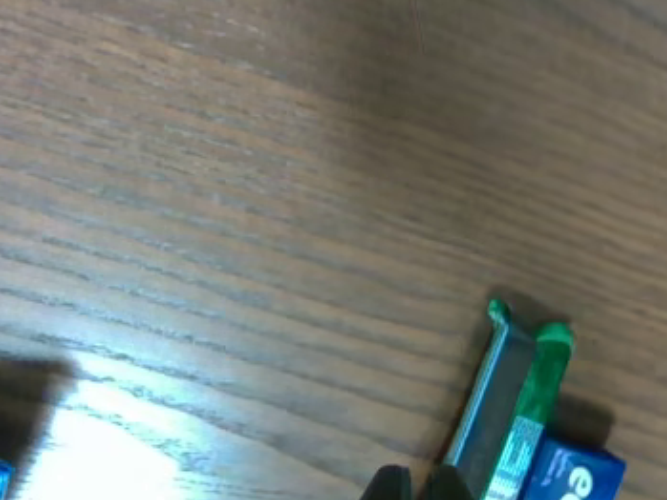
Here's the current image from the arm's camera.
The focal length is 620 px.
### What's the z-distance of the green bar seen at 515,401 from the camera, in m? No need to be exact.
0.21 metres

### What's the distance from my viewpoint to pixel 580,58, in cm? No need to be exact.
23 centimetres

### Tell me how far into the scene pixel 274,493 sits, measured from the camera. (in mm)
231 millimetres

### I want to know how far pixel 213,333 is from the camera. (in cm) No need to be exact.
22 centimetres

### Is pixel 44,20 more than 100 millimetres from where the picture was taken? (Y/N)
Y

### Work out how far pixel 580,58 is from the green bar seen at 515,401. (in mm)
131 millimetres

